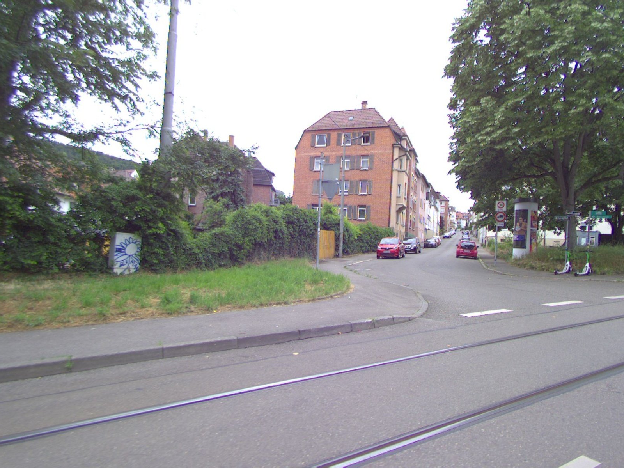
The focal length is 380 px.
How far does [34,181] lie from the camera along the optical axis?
937 cm

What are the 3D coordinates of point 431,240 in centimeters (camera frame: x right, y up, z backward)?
(1819, -100, -5903)

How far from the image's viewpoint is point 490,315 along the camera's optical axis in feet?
25.1

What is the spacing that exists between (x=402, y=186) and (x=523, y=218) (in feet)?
73.1

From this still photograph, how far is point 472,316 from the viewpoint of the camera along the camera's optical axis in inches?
295

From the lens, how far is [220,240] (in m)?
14.4

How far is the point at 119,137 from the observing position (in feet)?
44.8

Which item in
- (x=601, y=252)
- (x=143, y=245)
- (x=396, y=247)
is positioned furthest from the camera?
(x=396, y=247)

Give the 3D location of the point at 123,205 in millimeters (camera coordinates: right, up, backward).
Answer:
(-5393, 776, -10890)

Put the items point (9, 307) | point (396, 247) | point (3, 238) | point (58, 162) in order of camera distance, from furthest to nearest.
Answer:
point (396, 247) → point (58, 162) → point (3, 238) → point (9, 307)

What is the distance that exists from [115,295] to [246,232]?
24.8 ft

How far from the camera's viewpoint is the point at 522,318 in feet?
24.4

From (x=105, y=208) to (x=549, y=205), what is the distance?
3760 cm

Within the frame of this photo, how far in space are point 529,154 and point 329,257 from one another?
14.0 m

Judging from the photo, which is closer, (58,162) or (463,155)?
(58,162)

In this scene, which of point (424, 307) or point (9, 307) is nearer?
point (9, 307)

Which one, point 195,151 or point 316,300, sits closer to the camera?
point 316,300

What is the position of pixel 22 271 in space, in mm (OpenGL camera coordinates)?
(-7391, -915, -9681)

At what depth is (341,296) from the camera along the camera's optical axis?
8.77m

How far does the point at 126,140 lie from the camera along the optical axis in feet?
45.8

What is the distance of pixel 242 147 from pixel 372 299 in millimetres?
6642

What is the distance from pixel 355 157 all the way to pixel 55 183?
135ft

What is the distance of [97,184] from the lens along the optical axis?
1114cm
